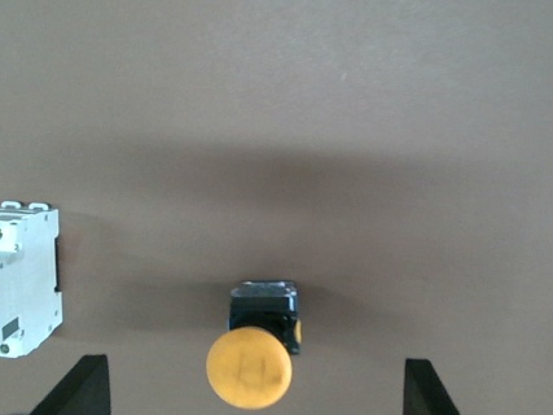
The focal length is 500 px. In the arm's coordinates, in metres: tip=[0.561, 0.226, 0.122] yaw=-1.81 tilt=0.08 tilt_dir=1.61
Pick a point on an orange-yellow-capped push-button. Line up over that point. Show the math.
Orange-yellow-capped push-button: at (253, 353)
Spot straight below the gripper: (290, 258)
Gap right in the image: about -0.013 m
Gap up in the image: about -0.024 m
Image right, in the arm's axes = (cos(yaw), sin(yaw)) = (cos(-1.81), sin(-1.81)) = (-0.237, -0.972)
Image up, in the arm's axes = (-sin(yaw), cos(yaw)) = (0.972, -0.237)
Move = gap right * image right + gap up * image up = -0.013 * (-0.237, -0.972) + (-0.024) * (0.972, -0.237) = (-0.020, 0.018) m
New position = tip + move = (0.561, 0.226) + (-0.020, 0.018) = (0.541, 0.244) m
Distance to move = sqrt((-0.020)^2 + 0.018^2) = 0.027 m
Lined up before the move (within 0.02 m)? 0.027 >= 0.02, so no
